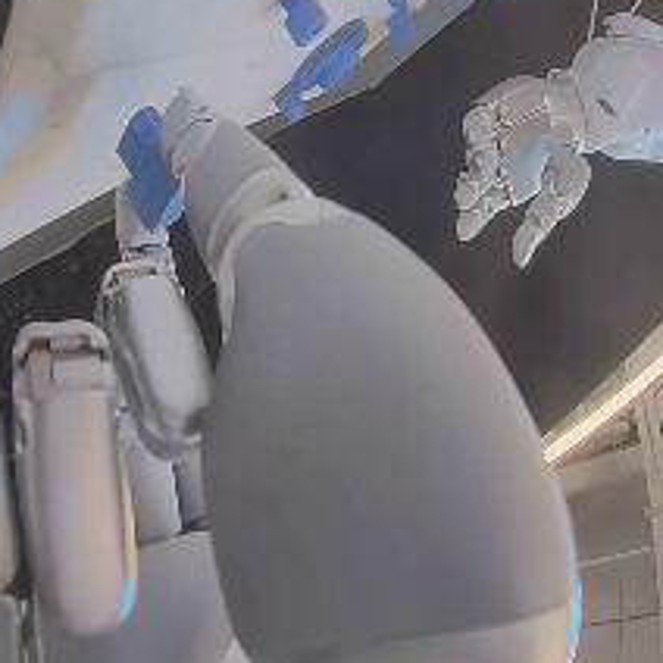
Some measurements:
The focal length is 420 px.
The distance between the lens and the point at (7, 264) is 17.6 cm.
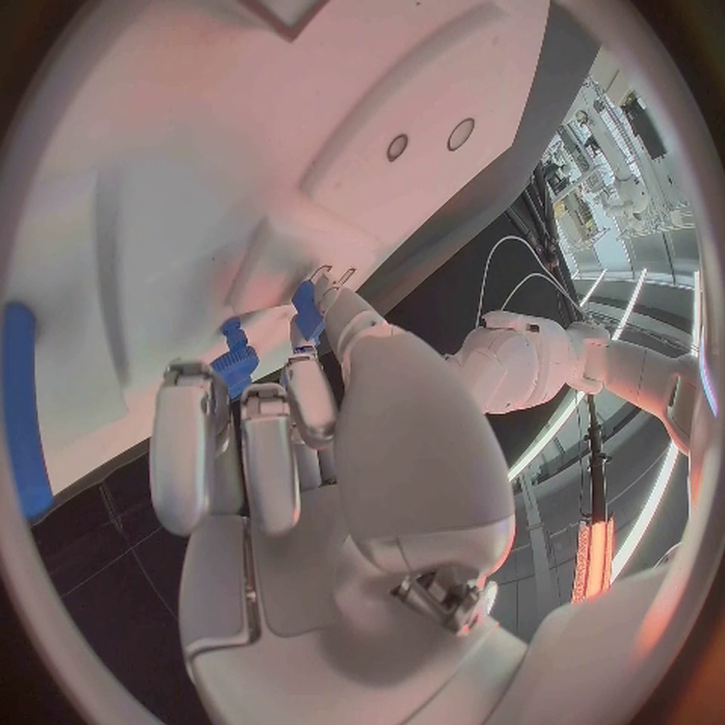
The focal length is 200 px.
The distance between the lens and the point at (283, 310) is 16.4 cm.
